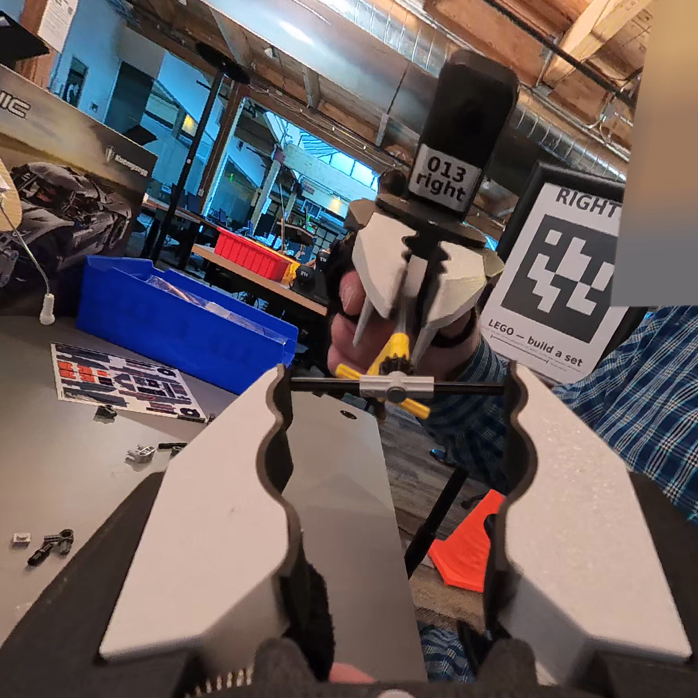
Question: please estimate depth for pixel column 553, row 225
Answer: 67.6 centimeters

Question: what is distance of the satin grey connector at column 387, row 389 to the camera
Answer: 14.3 centimeters

Question: the depth at pixel column 356, row 37?
Answer: 413.1 centimeters

Question: How far is pixel column 434, row 314 from me, looking through this camera?
Answer: 17.4 centimeters

Question: Can you tell how far pixel column 475, row 504 is from the camera?
Answer: 261.4 centimeters

Question: farther from camera: pixel column 97, row 582 or pixel column 231, row 71?
Answer: pixel column 231, row 71

